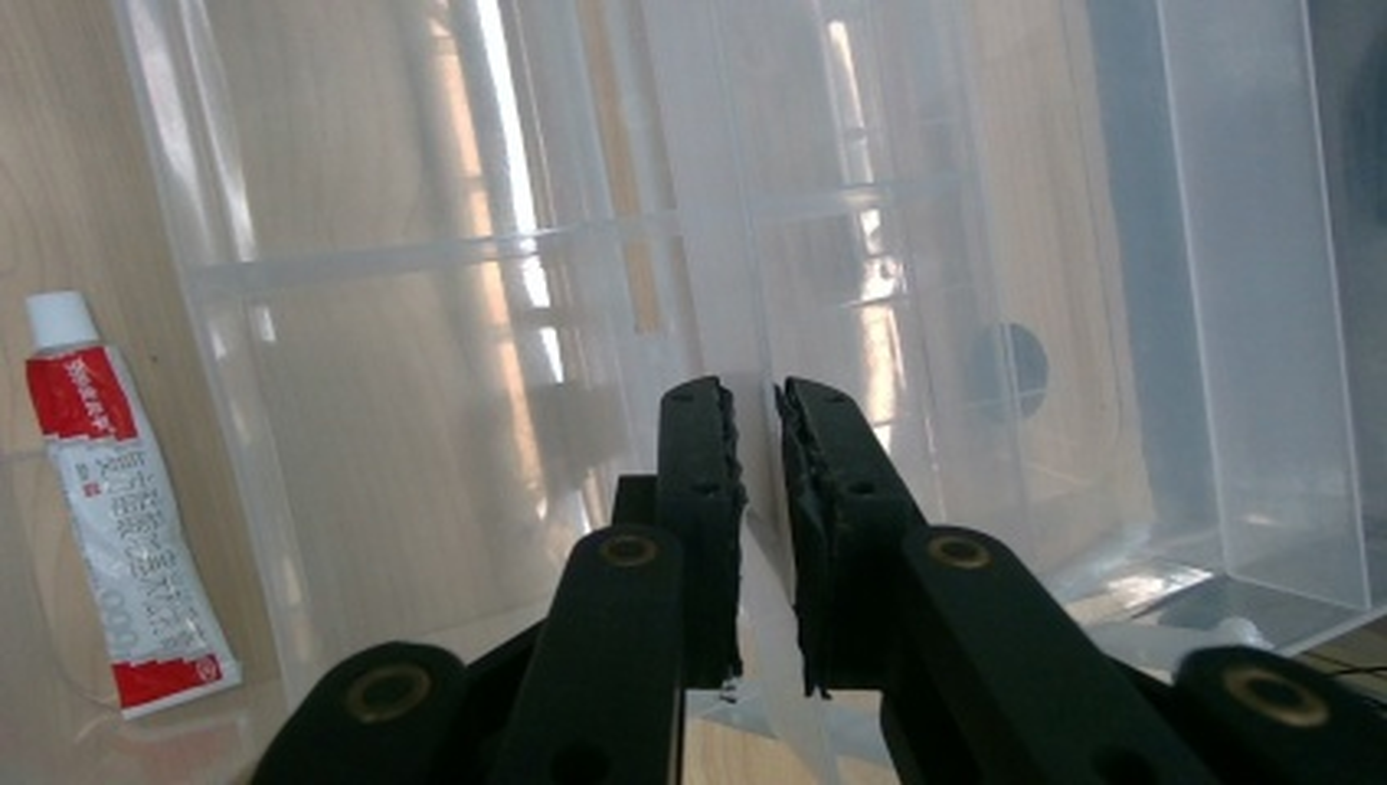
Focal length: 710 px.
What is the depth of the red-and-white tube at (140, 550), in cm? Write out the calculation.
Actual span ≈ 13.7 cm
Opposite edges: (66, 292), (184, 701)
Span in pixels = √((184 − 66)² + (701 − 292)²) = 426 px
Depth = focal length × actual span ÷ span in pixels = 710 × 13.7 ÷ 426 = 22.8 cm
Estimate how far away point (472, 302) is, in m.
0.270
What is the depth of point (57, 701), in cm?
22.6
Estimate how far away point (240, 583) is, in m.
0.244
